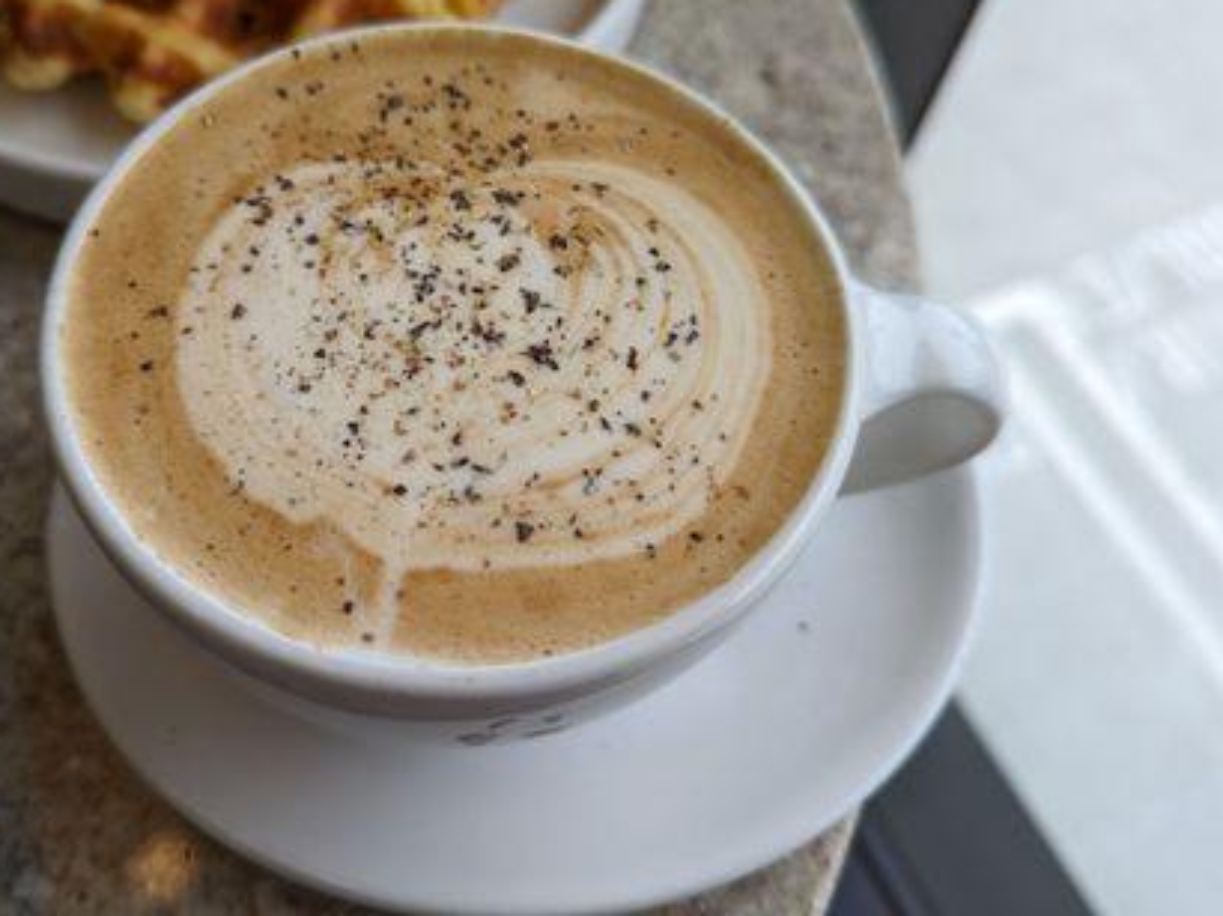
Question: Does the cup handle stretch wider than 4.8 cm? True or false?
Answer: false

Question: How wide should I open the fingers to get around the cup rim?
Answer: Roughly 10.0 cm.

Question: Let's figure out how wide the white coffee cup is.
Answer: About 11.3 cm, judging by the image.

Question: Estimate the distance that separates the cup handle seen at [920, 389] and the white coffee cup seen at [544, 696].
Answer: About 7.2 cm apart.

